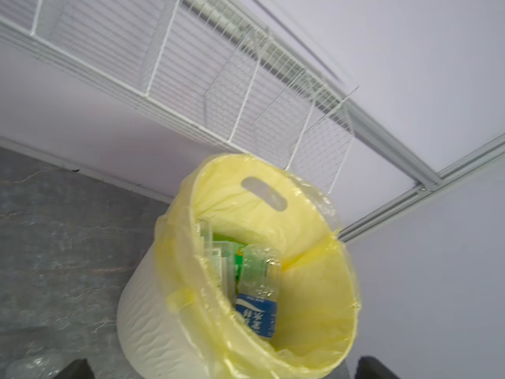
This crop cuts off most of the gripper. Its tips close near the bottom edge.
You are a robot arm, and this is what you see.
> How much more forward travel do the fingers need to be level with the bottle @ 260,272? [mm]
Approx. 262 millimeters
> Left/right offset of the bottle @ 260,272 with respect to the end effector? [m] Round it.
Right 0.06 meters
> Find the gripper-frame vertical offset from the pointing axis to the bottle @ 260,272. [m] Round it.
Down 0.15 meters
